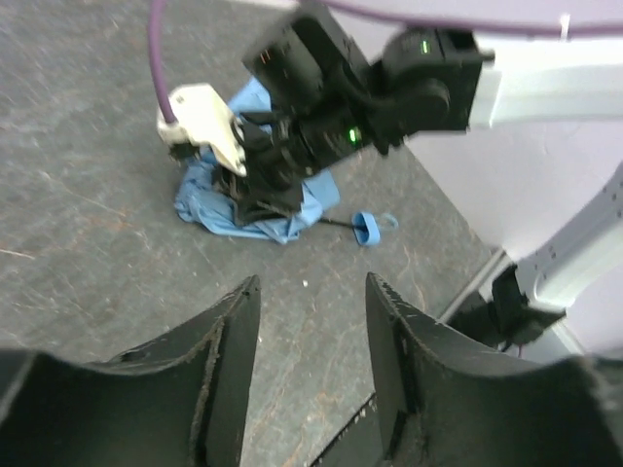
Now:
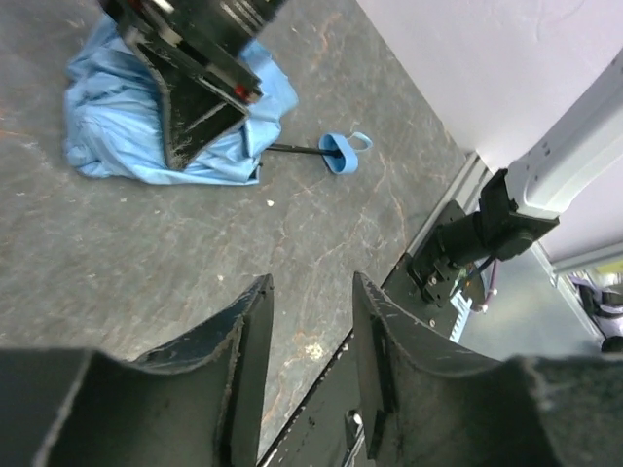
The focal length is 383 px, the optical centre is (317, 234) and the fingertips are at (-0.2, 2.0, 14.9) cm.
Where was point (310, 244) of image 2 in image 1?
[336, 320]
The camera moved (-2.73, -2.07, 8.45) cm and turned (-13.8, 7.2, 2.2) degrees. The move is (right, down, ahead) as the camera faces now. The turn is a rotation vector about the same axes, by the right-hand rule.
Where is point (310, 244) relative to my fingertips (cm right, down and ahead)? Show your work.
Match in image 1: (336, 320)
Lens distortion: small
Without the rotation = (336, 320) rotated by (13.8, -7.2, -2.2) degrees = (289, 226)
Disparity in x = 289 - 310 = -21 px
Pixels from centre = 289 - 317 = -28 px
Depth = (focal length * move right - pixels from centre * move ahead) / disparity = (383 * (-2.73) - (-28) * 8.45) / (-21) = (-1045.59 - (-236.6)) / (-21) = -808.99 / (-21) = 38.5 cm
Right of the camera = (x - centre x) * depth / focal length = (310 - 317) * 38.5 / 383 = -0.7 cm
Down from the camera = (y - centre y) * depth / focal length = (244 - 234) * 38.5 / 383 = 1.0 cm
Offset = (right, down, depth) - fingertips = (-0.7, 1.0, 38.5) - (-0.2, 2.0, 14.9) = (-0.5, -1.0, 23.6) cm
Is that point where the fingertips would close? no
